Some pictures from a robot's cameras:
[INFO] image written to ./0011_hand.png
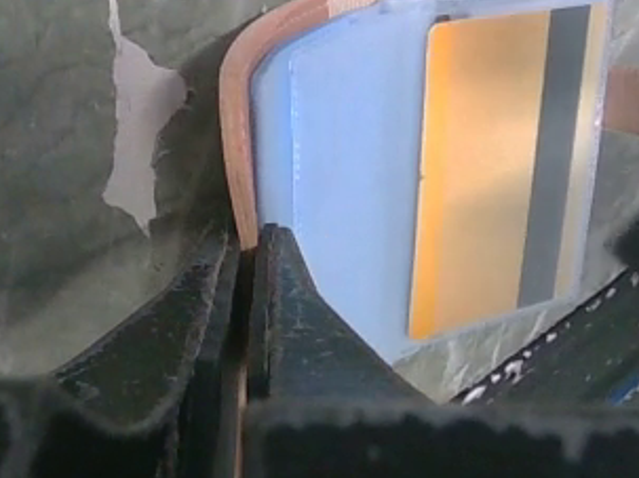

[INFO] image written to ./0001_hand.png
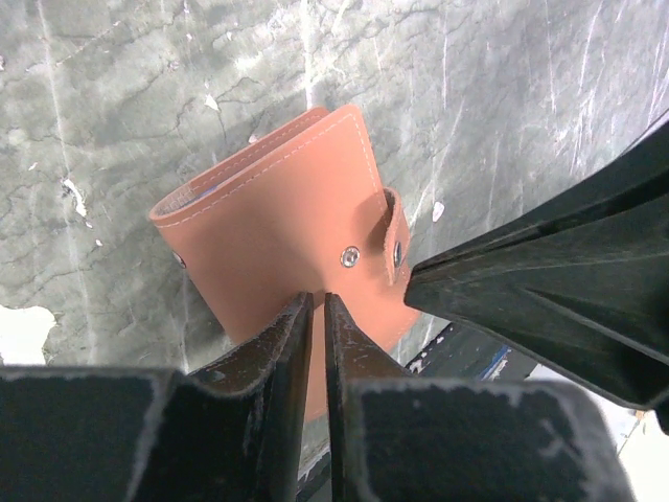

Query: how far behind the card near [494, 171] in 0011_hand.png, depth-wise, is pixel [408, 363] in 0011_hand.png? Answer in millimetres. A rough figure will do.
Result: by 41 mm
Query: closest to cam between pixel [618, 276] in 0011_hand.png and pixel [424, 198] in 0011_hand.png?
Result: Pixel [424, 198] in 0011_hand.png is closer to the camera.
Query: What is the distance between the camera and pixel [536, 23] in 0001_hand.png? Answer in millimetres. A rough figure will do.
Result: The depth is 220 mm.
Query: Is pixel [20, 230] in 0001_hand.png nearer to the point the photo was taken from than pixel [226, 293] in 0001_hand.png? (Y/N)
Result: Y
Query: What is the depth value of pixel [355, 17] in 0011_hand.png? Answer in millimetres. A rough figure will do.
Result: Roughly 168 mm.
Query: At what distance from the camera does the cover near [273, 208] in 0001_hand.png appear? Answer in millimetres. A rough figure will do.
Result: 129 mm, roughly.
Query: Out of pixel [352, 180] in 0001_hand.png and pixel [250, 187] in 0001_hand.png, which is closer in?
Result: Pixel [250, 187] in 0001_hand.png is the nearer one.
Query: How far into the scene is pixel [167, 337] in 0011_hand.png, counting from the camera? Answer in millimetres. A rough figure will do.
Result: 92 mm or so.
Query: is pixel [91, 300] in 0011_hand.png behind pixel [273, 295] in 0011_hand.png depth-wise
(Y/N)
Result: Y
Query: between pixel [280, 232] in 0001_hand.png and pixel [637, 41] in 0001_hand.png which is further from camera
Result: Pixel [637, 41] in 0001_hand.png is farther.
